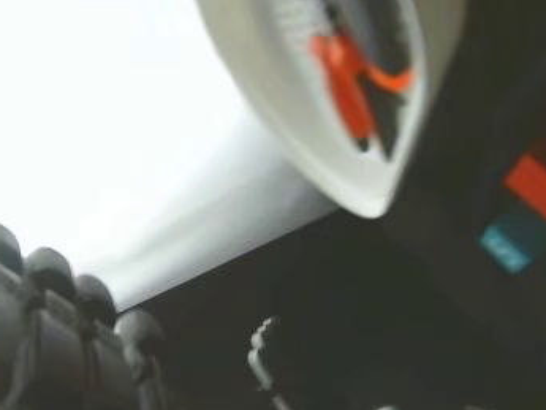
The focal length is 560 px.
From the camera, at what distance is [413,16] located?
181 millimetres

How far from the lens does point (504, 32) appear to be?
207mm

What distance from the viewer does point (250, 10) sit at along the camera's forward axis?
330 mm

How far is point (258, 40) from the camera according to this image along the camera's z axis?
34.6 cm
